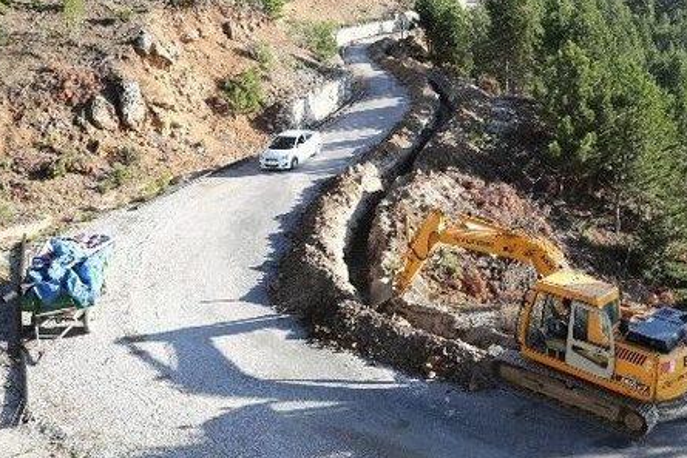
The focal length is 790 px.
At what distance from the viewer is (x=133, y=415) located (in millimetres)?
17492

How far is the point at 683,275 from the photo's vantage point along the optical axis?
36.3m

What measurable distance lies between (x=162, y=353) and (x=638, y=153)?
25.9m

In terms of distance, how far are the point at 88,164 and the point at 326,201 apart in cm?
1033

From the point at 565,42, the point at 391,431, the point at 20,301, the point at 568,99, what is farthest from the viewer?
the point at 565,42

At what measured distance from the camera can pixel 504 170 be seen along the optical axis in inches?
1521

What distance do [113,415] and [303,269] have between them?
784 cm

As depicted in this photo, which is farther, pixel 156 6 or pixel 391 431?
pixel 156 6

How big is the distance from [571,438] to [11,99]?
87.1 feet

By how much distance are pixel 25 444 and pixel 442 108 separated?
34083mm

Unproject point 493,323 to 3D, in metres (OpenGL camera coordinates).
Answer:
(4.37, -2.74, -23.19)

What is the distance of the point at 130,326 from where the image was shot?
2146 centimetres

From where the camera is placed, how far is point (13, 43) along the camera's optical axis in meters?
35.1

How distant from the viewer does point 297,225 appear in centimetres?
2829

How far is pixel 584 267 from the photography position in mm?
34431

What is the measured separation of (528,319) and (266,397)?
6.12 m

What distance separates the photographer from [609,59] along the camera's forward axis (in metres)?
50.1

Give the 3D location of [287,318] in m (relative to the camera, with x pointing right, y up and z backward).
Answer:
(-1.52, -2.45, -21.86)

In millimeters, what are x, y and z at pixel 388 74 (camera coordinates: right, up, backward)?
(3205, 11054, -56201)

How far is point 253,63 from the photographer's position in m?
43.7

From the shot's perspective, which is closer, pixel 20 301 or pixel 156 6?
pixel 20 301

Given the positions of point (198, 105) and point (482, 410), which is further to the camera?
point (198, 105)

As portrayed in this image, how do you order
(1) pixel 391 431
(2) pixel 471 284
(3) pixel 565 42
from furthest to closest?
(3) pixel 565 42 > (2) pixel 471 284 > (1) pixel 391 431
